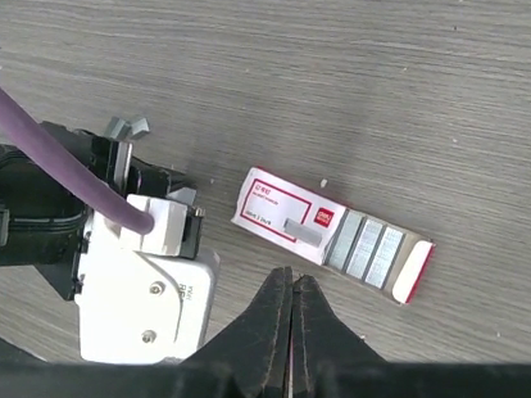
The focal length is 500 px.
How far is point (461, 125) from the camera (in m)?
0.286
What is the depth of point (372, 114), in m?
0.305
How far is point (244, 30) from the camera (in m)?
0.341
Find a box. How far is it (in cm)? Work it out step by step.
Pixel: (357, 244)
Edge pixels: (240, 193), (422, 274)
Size in the image = √((422 - 240)² + (274 - 193)²) = 199 px
Physical size ≈ 12.3 cm
Distance from the camera = focal length × physical size / size in the image = 500 × 12.3 / 199 = 30.9 cm
